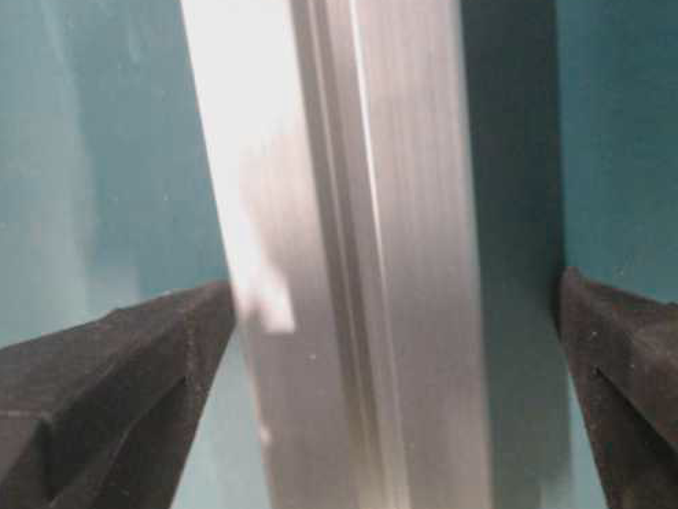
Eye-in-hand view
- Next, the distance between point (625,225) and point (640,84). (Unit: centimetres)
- Looks like 2.5 centimetres.
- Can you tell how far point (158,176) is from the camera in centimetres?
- I'd say 15.8 centimetres.
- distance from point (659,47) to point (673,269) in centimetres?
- Just about 4.0 centimetres.
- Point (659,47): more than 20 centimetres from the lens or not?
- No.
